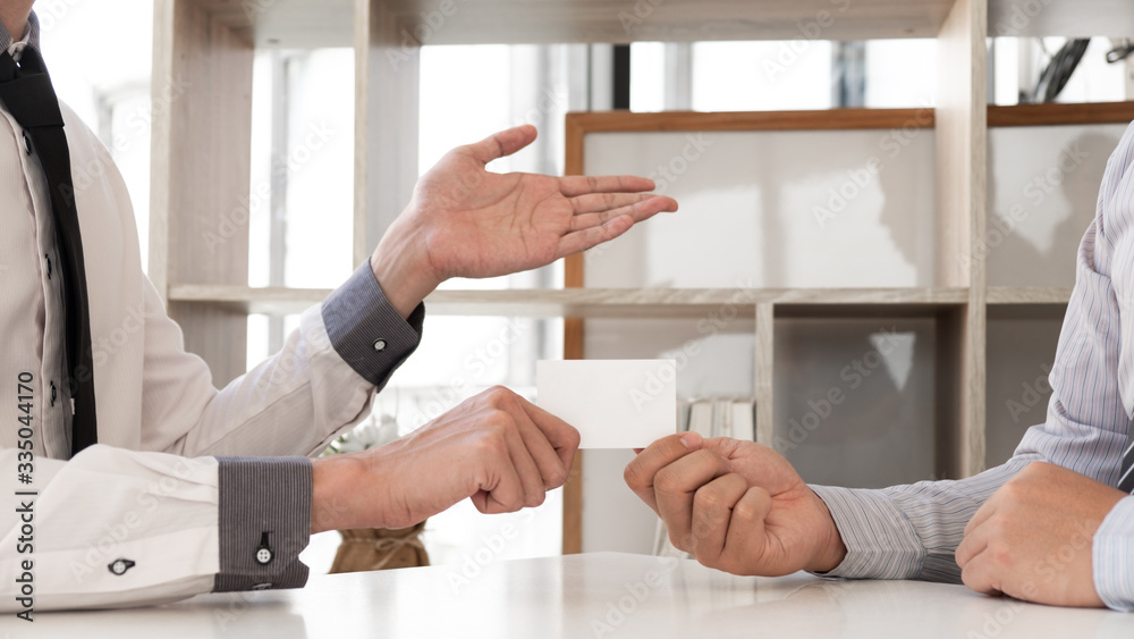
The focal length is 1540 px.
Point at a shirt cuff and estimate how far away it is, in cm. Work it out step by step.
Position in the image: (263, 522)
Edge pixels: (256, 589), (269, 457)
Span in the image = sqrt((269 - 256)^2 + (589 - 457)^2) = 133 px
Physical span: about 9.0 cm
Distance = focal length * physical span / span in the image = 1540 * 9.0 / 133 = 104.2 cm
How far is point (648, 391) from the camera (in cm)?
111.6
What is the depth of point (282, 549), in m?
1.051
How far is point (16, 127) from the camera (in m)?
1.254
